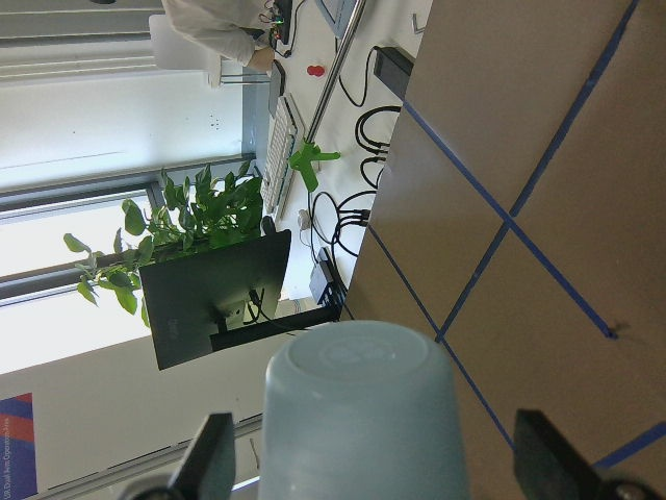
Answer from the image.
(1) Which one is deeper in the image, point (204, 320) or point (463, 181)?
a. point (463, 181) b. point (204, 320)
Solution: b
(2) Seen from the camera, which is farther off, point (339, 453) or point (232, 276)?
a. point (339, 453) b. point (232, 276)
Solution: b
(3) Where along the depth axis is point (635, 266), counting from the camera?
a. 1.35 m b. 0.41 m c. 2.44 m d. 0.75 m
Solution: b
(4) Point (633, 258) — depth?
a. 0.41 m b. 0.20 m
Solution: a
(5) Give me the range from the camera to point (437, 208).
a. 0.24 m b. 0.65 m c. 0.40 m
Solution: b
